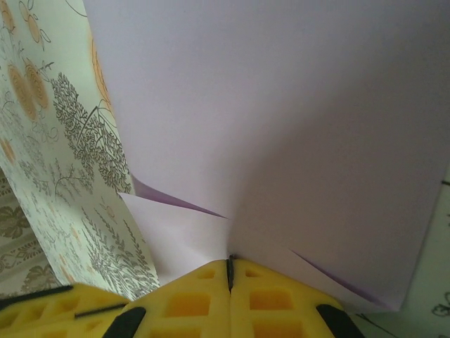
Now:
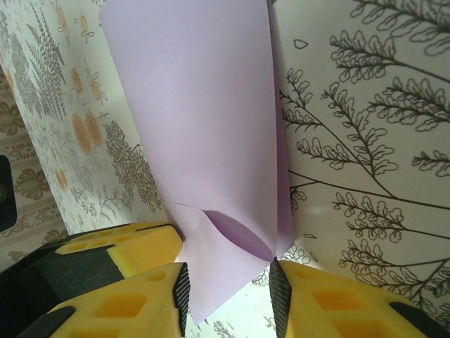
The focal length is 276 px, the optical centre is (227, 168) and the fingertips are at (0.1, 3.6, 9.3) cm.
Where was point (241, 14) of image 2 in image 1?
out of view
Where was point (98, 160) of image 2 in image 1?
[46, 127]
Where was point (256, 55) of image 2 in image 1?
out of view
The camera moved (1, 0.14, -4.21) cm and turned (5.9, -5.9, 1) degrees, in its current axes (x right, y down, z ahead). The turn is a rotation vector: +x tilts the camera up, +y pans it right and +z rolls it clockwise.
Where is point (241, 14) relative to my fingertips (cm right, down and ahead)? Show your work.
Same point in image 1: out of view, so can't triangulate
Depth by eye ≈ 8.4 cm
Right of the camera = (x - centre x) * depth / focal length = (241 - 227) * 8.4 / 276 = 0.4 cm
Down from the camera = (y - centre y) * depth / focal length = (14 - 168) * 8.4 / 276 = -4.7 cm
From the fingertips = (right, down, depth) - fingertips = (0.4, -4.7, 8.4) - (0.1, 3.6, 9.3) = (0.3, -8.3, -0.9) cm
Is that point where the fingertips would close? no
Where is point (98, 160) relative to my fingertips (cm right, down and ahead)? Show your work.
Same point in image 1: (46, 127)
Lens distortion: small
With the camera's turn undone = (46, 127) rotated by (-5.9, 5.9, -1) degrees = (85, 160)
Parallax in x = 85 - 98 = -13 px
Pixels from centre = 85 - 227 = -142 px
Depth = (focal length * move right - pixels from centre * move ahead) / parallax = (276 * 1 - (-142) * (-4.21)) / (-13) = (276 - 597.82) / (-13) = -321.82 / (-13) = 24.8 cm
Right of the camera = (x - centre x) * depth / focal length = (98 - 227) * 24.8 / 276 = -11.6 cm
Down from the camera = (y - centre y) * depth / focal length = (160 - 168) * 24.8 / 276 = -0.7 cm
From the fingertips = (right, down, depth) - fingertips = (-11.6, -0.7, 24.8) - (0.1, 3.6, 9.3) = (-11.7, -4.3, 15.5) cm
Is that point where the fingertips would close? no
